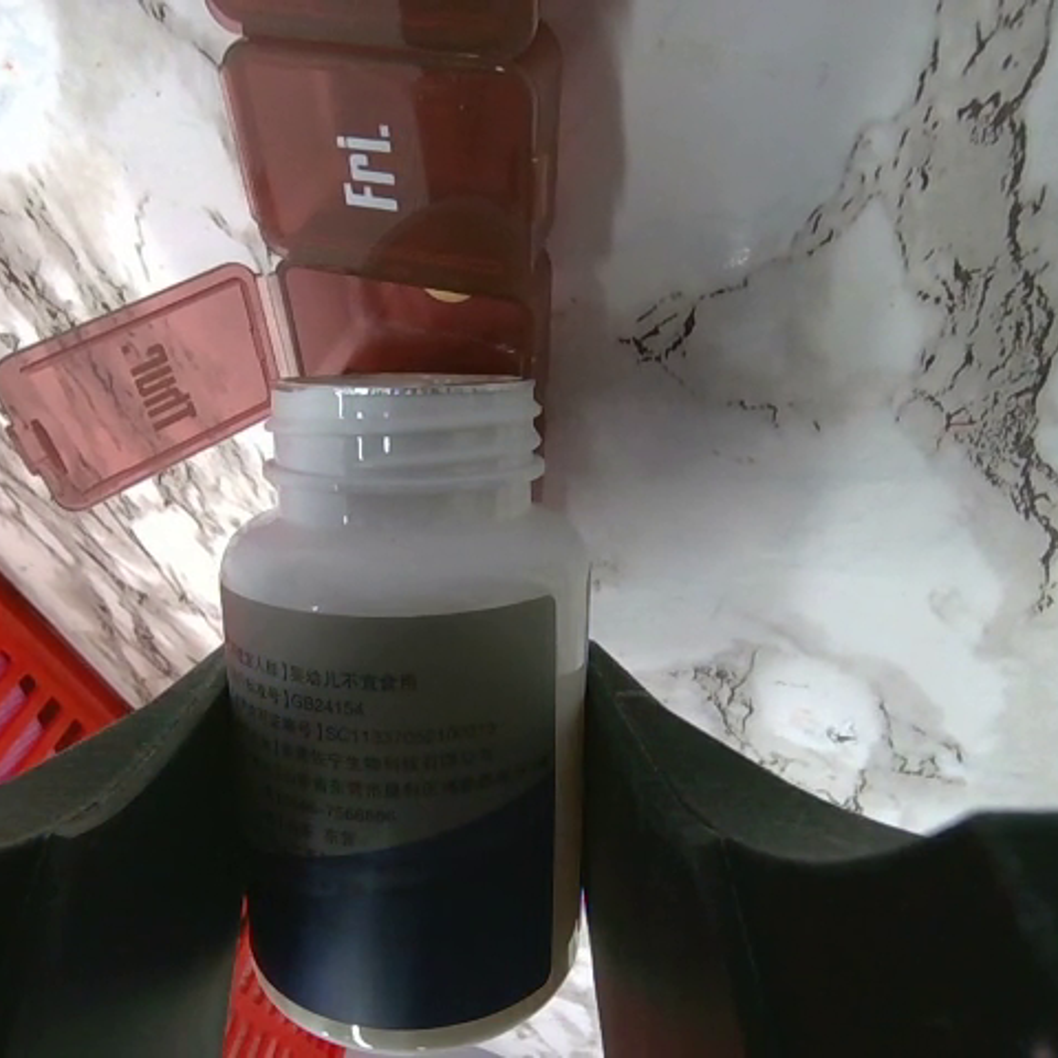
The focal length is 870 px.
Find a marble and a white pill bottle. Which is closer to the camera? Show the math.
Marble: at (856, 384), depth: about 12.6 cm
White pill bottle: at (404, 605), depth: about 9.7 cm
Compare the depths: 9.7 < 12.6
Answer: white pill bottle
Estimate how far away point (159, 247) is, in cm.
15.8
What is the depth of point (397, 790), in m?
0.102
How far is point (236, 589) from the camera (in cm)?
10.7
